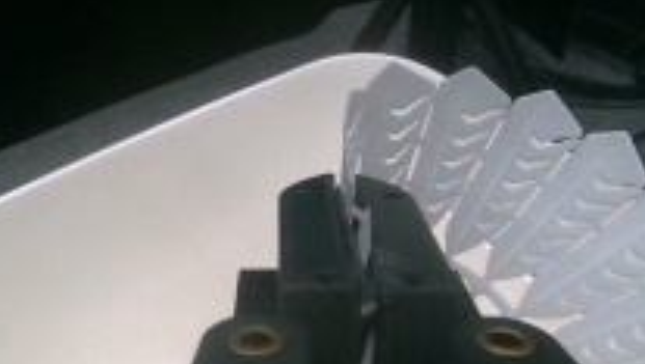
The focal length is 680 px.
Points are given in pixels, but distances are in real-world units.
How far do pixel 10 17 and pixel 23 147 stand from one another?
35.9 centimetres

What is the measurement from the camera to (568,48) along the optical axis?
60.58 inches

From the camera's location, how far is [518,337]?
72 mm

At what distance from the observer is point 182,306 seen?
300 mm

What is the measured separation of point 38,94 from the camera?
3.885 feet

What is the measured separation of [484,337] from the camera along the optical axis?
0.238 ft

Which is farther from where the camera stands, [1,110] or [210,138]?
[1,110]

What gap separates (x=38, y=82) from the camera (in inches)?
46.11

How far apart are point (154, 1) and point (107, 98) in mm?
208

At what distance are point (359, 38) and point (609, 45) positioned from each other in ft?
1.64

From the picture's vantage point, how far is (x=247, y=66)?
1524 millimetres

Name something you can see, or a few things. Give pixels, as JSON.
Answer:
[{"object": "white shuttlecock", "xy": [578, 278]}]

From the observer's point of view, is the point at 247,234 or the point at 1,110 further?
the point at 1,110

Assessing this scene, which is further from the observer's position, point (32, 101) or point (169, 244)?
point (32, 101)

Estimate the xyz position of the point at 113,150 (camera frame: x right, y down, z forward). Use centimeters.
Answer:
(-7.3, -1.1, 23.2)

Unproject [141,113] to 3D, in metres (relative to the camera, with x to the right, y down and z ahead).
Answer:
(-0.389, -0.147, 1.434)

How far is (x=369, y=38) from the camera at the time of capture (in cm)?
143.0

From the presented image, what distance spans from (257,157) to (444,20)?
1.27 metres
